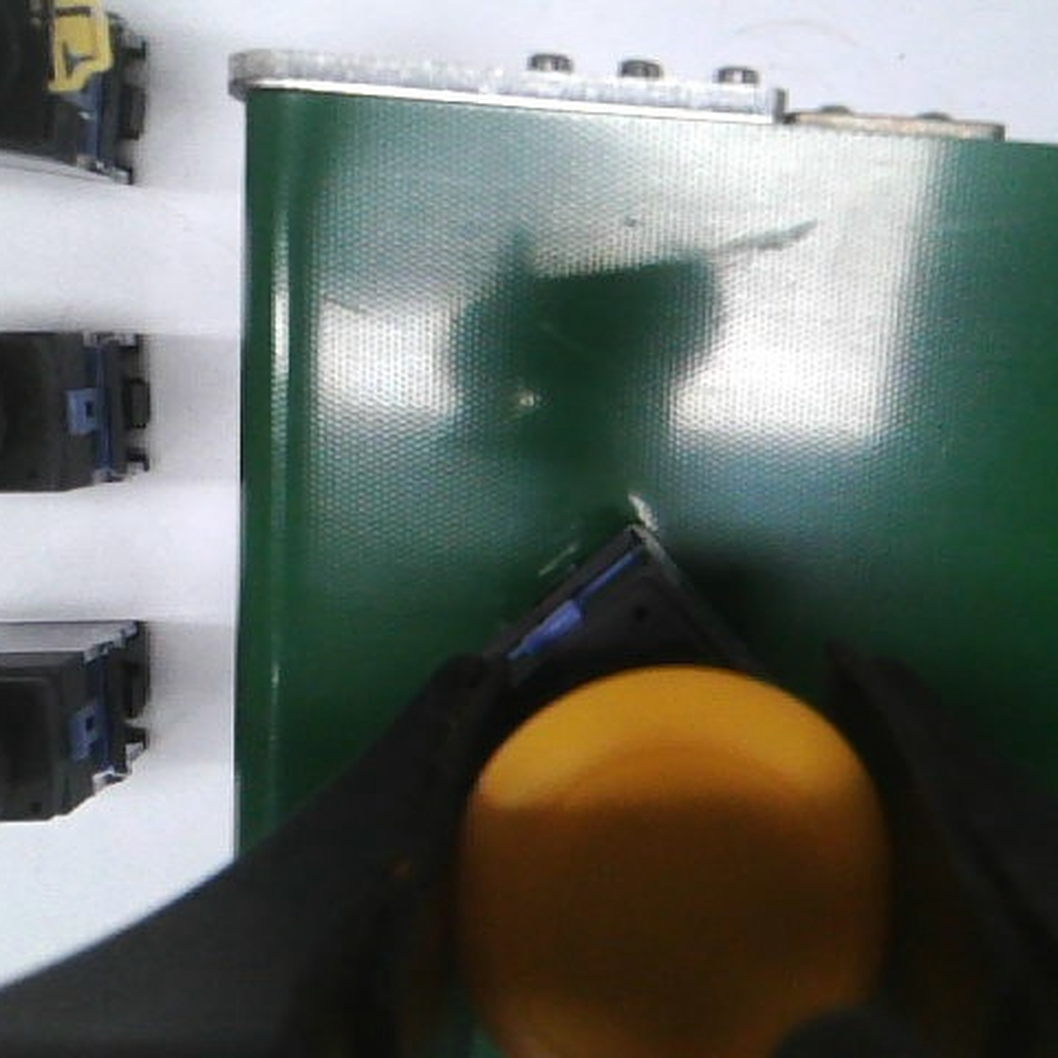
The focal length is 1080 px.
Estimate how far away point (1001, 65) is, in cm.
22.4
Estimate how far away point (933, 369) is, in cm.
16.3
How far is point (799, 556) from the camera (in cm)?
16.5
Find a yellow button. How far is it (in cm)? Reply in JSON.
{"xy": [675, 849], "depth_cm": 9.4}
